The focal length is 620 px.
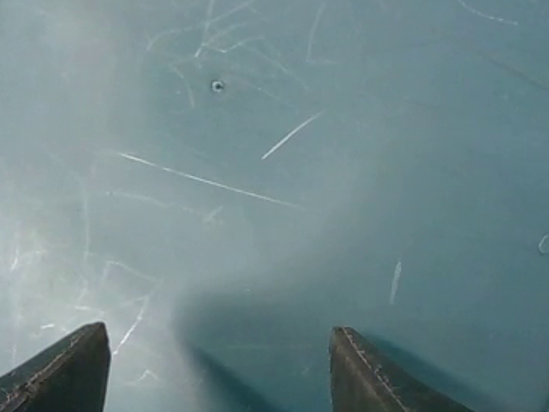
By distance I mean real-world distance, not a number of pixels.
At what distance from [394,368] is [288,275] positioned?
0.059 m

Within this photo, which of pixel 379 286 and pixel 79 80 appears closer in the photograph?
pixel 379 286

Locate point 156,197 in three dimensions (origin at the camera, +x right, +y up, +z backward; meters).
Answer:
(-0.033, 0.002, -0.174)

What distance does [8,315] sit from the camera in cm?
18.3

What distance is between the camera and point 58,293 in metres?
0.180

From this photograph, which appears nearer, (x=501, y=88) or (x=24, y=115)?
(x=501, y=88)

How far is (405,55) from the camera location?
16.2 cm

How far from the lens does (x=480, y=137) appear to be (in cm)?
15.7

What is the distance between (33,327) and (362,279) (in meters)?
0.099

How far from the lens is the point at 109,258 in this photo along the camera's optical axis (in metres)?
0.177

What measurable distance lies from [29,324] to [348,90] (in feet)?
0.378

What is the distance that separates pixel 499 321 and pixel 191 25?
0.113m

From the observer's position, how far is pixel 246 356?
167 millimetres

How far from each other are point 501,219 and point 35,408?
115mm

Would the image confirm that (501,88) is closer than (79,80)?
Yes

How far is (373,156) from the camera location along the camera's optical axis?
0.532ft

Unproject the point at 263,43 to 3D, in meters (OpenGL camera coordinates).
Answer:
(-0.003, 0.043, -0.170)

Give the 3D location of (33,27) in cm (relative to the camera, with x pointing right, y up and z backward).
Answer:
(-7.1, 5.3, -18.4)

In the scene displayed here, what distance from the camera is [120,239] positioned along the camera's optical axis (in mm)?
176

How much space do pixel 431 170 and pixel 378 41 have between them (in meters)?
0.036

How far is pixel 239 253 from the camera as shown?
0.552 ft
